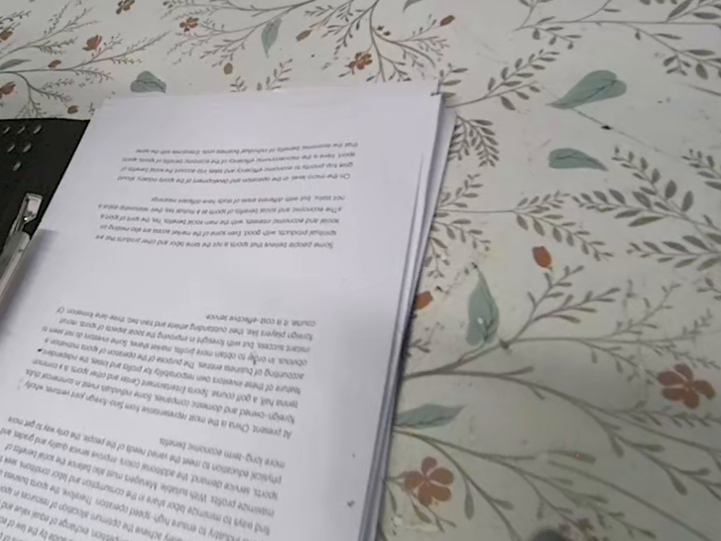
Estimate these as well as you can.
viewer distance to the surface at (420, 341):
11.2 in
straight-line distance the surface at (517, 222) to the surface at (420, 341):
2.5 in
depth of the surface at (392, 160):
13.1 in
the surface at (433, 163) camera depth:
12.9 in
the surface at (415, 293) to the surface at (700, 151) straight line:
5.0 in
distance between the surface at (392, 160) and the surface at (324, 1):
5.4 in
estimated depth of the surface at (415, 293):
11.6 in
